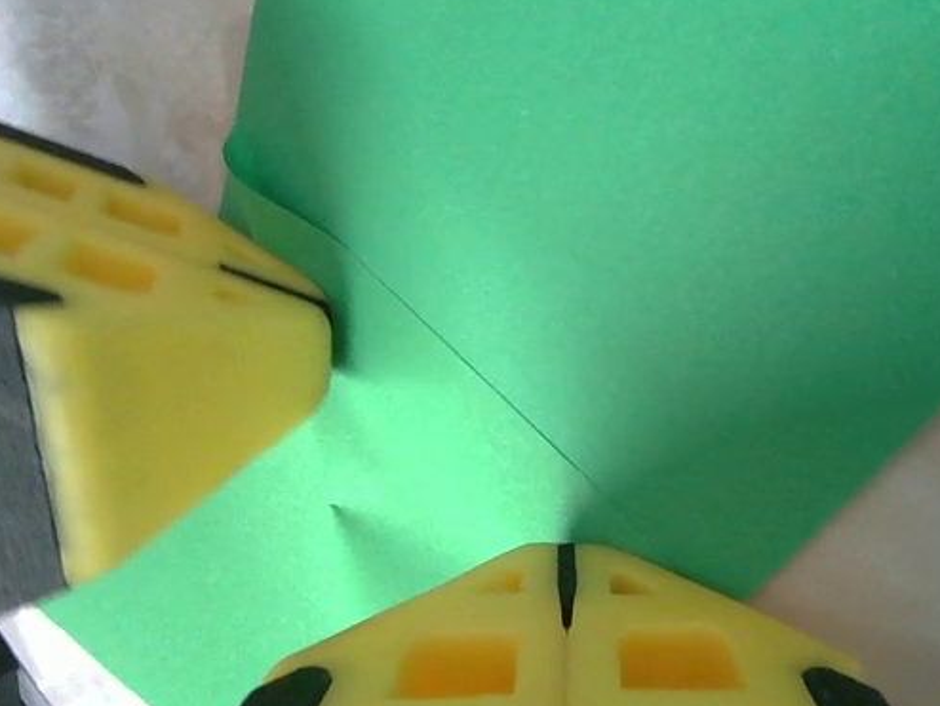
- Are my fingertips within 10 centimeters of the green paper at (760, 124)? Answer yes or no.
- yes
